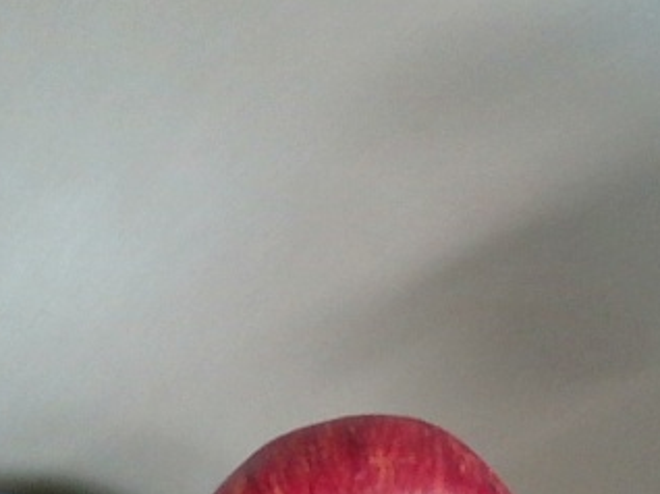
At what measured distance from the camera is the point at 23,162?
32.7 centimetres

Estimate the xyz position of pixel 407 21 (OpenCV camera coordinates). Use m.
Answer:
(0.031, -0.086, 0.319)

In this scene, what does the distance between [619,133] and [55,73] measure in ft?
0.723

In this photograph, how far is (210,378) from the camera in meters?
0.335

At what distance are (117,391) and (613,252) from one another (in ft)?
0.698

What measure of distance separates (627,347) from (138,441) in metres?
0.211

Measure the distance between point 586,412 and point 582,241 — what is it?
0.243 ft

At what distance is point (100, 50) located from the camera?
0.322 meters

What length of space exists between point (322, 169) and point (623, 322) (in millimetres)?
141

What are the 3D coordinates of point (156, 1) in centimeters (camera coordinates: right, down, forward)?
(-6.3, -9.1, 32.0)

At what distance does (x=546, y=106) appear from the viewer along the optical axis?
32.1 centimetres

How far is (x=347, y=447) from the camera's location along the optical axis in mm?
138

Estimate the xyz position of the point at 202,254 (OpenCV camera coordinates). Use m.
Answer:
(-0.050, 0.004, 0.330)

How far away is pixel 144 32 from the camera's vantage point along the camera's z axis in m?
0.321

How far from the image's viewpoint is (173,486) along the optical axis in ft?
1.115

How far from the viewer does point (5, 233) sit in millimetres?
330

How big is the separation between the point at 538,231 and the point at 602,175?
35 millimetres

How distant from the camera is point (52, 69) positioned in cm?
32.3
